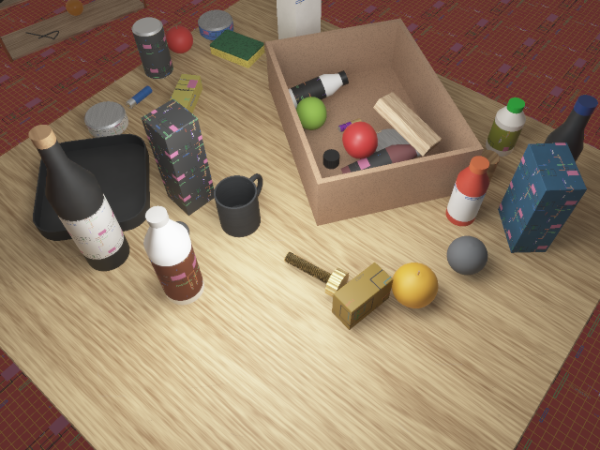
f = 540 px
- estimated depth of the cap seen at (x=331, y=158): 105.6 centimetres
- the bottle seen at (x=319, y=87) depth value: 112.9 centimetres
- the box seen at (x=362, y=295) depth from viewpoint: 83.7 centimetres
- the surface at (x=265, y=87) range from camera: 122.0 centimetres
